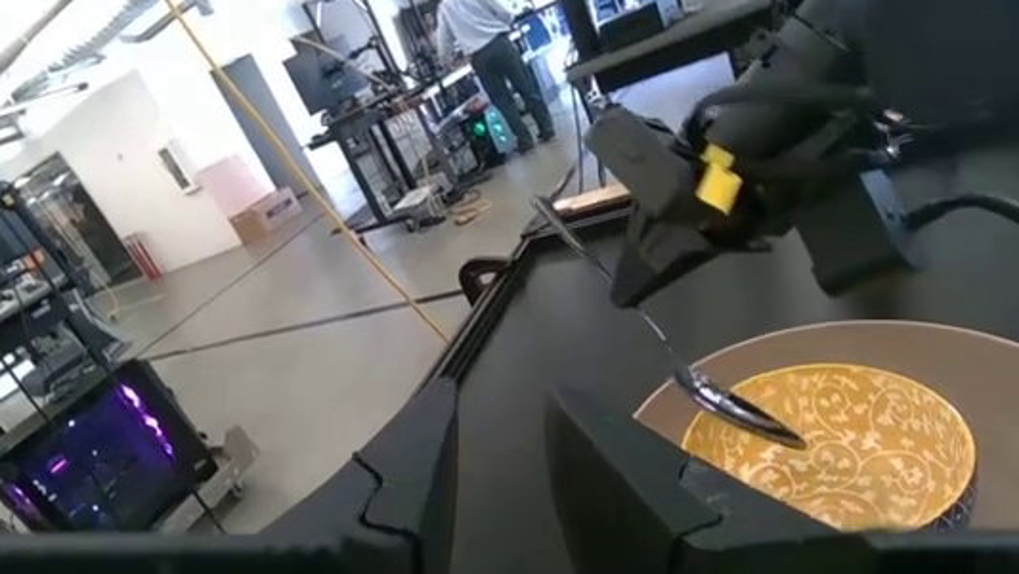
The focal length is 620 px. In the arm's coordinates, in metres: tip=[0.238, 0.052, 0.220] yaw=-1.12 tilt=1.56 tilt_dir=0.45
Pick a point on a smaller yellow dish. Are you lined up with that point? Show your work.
Smaller yellow dish: pixel (842, 446)
Going straight down, the gripper lands: below the image
Error right in the image ≈ 0.123 m
Error up in the image ≈ 0.174 m
Image right, in the arm's axes = (cos(yaw), sin(yaw)) = (cos(-1.12), sin(-1.12)) = (0.436, -0.900)
Image up, in the arm's axes = (-sin(yaw), cos(yaw)) = (0.900, 0.436)
Move = error right × image right + error up × image up = 0.123 × (0.436, -0.900) + 0.174 × (0.900, 0.436) = (0.210, -0.035) m
New position = tip + move = (0.238, 0.052) + (0.210, -0.035) = (0.448, 0.017) m
Length of the move = √(0.210² + (-0.035)²) = 0.213 m
Lined up (within 0.02 m)? 0.213 ≥ 0.02, so no
